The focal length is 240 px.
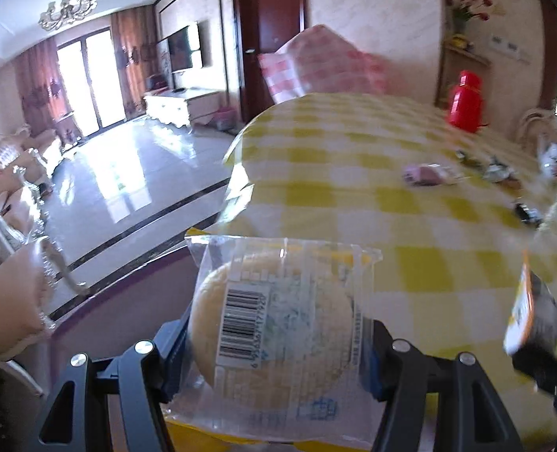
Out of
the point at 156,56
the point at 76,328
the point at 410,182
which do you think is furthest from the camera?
the point at 156,56

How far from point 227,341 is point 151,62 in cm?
531.0

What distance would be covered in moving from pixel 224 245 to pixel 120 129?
4.86 metres

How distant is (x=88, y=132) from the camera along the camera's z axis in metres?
3.30

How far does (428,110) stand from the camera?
0.80 meters

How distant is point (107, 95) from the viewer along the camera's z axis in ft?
10.63

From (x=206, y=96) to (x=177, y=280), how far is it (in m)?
2.99

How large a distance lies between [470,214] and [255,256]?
333mm

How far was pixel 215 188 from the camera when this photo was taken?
1815mm

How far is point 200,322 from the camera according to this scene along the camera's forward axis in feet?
0.26

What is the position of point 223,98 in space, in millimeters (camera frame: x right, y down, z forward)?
(-680, -1626, 2721)

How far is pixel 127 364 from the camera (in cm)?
5.8

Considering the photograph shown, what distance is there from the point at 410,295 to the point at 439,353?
0.06 metres

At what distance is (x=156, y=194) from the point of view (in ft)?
5.88

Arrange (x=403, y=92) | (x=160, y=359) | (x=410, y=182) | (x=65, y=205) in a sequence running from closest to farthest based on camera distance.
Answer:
(x=160, y=359)
(x=410, y=182)
(x=403, y=92)
(x=65, y=205)

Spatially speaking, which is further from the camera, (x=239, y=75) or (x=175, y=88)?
(x=175, y=88)

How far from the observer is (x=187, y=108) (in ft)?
8.38

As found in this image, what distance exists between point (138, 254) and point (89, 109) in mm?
4013

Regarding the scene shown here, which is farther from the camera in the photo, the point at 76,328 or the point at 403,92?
the point at 403,92

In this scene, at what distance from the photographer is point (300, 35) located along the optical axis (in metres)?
1.03

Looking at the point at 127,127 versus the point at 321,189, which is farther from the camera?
the point at 127,127

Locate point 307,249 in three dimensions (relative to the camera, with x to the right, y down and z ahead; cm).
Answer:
(1.2, 0.9, 9.9)

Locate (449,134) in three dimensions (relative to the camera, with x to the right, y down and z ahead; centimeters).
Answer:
(51.3, -28.0, 55.9)
